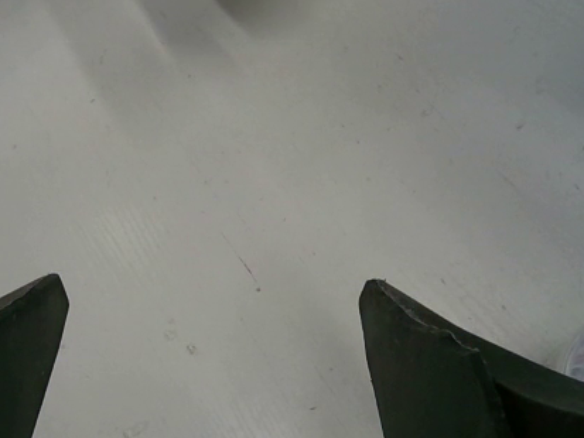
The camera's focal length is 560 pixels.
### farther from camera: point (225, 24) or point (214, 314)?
Farther: point (225, 24)

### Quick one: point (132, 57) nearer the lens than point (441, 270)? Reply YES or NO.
NO

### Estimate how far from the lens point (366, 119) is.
0.319 m.

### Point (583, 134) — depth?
It's about 0.289 m away.

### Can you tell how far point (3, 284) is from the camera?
Roughly 0.335 m from the viewpoint.

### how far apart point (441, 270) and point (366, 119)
Estimated: 0.096 m.

